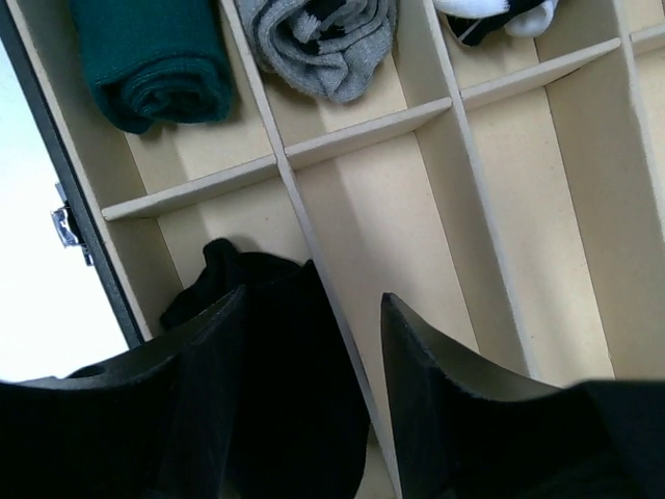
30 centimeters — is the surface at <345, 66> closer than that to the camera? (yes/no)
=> yes
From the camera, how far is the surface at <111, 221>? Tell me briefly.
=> Close to 12.7 centimeters.
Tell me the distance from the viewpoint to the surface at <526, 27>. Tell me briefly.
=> Around 13.8 centimeters.
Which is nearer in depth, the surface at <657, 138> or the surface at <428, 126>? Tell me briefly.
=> The surface at <428, 126>, I think.
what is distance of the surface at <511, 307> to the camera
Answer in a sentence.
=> The depth is 14.1 centimeters.
